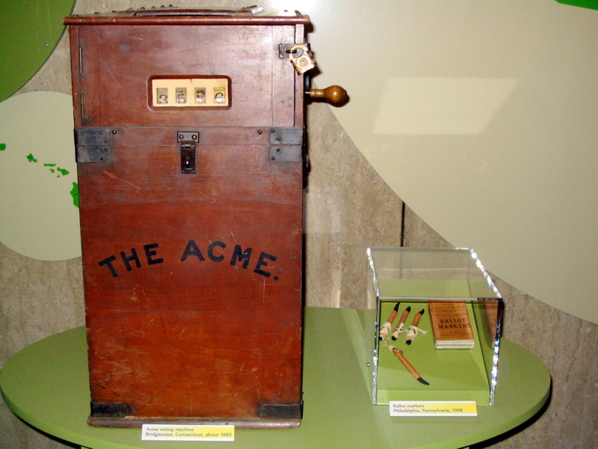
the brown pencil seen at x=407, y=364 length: 8.2 centimeters
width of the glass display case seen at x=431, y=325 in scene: 22.3 centimeters
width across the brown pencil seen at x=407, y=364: 0.9 centimeters
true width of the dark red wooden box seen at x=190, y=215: 30.8 centimeters
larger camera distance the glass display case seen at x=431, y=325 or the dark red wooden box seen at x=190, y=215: The glass display case
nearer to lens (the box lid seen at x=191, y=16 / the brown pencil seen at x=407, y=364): The box lid
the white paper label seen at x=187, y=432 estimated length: 13.3 centimeters
